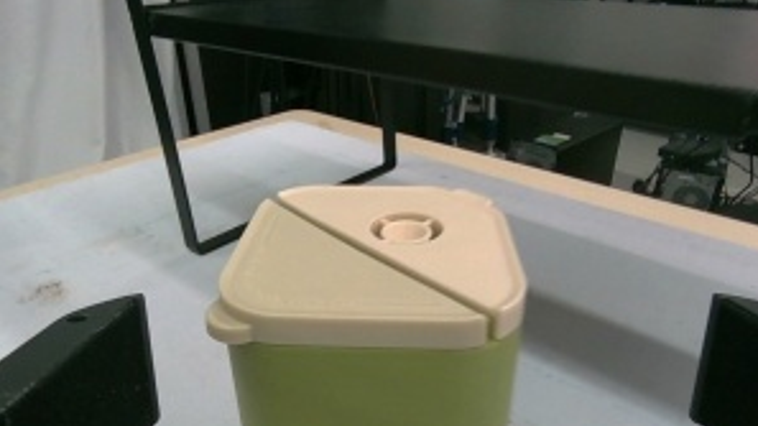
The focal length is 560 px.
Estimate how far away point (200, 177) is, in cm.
49.5
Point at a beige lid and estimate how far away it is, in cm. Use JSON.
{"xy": [371, 266], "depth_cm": 11.0}
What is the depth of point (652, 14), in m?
0.272
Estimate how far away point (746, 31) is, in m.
0.225
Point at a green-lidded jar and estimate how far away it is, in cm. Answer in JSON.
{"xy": [366, 312], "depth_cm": 9.7}
